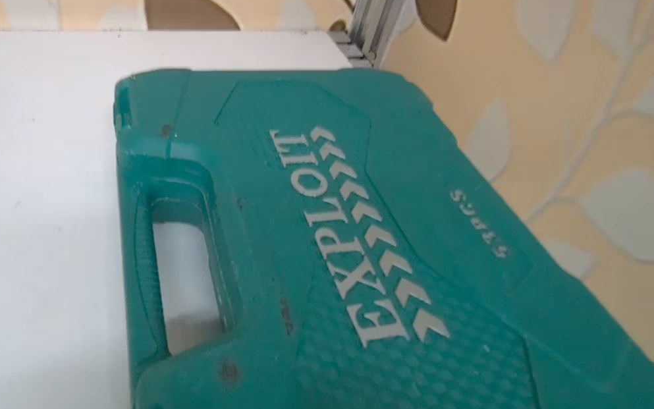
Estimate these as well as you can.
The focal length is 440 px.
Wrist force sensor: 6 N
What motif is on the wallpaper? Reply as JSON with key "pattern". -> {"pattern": "leaves"}
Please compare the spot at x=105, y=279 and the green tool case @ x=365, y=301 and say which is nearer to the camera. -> the green tool case @ x=365, y=301
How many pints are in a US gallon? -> Eight pints
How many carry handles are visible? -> Just one
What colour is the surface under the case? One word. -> White
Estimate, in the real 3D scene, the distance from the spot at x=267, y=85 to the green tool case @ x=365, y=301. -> 152 millimetres
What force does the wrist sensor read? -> The wrist sensor reads 6 N.
